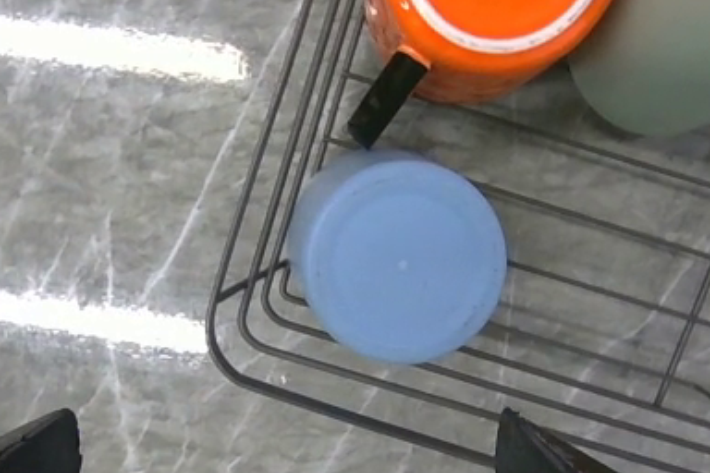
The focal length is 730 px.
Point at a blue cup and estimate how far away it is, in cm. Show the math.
Position in the image: (398, 252)
Endpoints: (357, 352), (432, 164)
Apparent size = √((432 - 357)² + (352 - 164)²) = 202 px
True size ≈ 5.9 cm
Depth = focal length · true size / apparent size = 730 · 5.9 / 202 = 21.3 cm
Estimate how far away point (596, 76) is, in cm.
29.8
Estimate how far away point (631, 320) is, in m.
0.37
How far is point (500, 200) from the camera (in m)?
0.36
